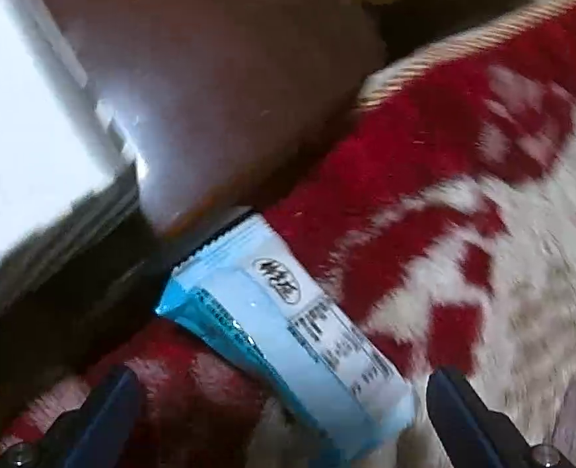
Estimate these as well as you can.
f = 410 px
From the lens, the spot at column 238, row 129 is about 12.3 centimetres away.
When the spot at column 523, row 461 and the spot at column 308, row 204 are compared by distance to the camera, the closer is the spot at column 523, row 461.
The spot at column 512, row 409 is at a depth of 14.9 centimetres.
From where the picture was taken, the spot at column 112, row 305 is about 11.0 centimetres away.
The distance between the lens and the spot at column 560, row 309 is 16.8 centimetres.
